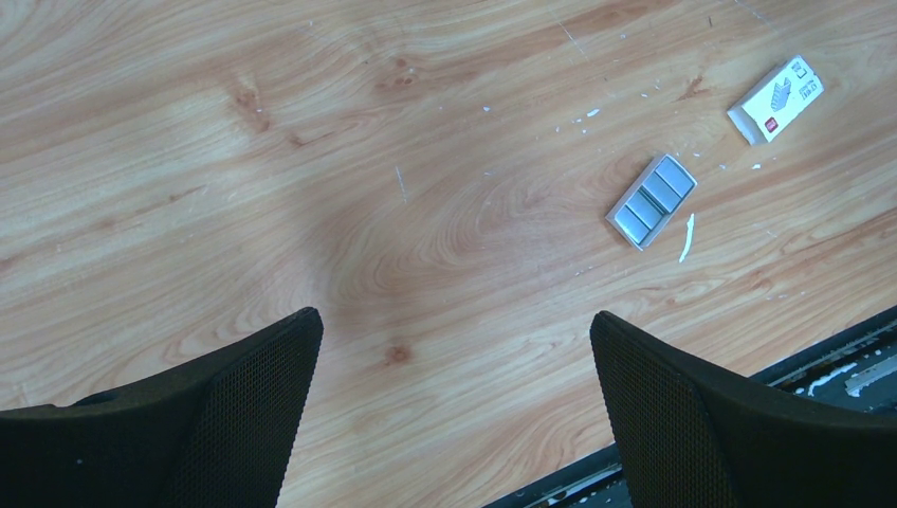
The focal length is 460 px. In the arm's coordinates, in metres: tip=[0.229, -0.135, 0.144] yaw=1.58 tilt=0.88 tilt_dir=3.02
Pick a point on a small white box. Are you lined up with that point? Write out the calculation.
Small white box: pixel (789, 89)
Going straight down, the gripper lands at: (423, 288)
Offset right in the picture ~ 0.237 m
Offset up in the picture ~ 0.134 m
Picture right, in the arm's axes = (cos(yaw), sin(yaw)) = (cos(1.58), sin(1.58)) = (-0.009, 1.000)
Picture up, in the arm's axes = (-sin(yaw), cos(yaw)) = (-1.000, -0.009)
Move = offset right * picture right + offset up * picture up = 0.237 * (-0.009, 1.000) + 0.134 * (-1.000, -0.009) = (-0.136, 0.236) m
Target = tip + move = (0.229, -0.135) + (-0.136, 0.236) = (0.093, 0.101) m
Distance to move = sqrt((-0.136)**2 + 0.236**2) = 0.272 m
Lined up (within 0.02 m)? 0.272 >= 0.02, so no
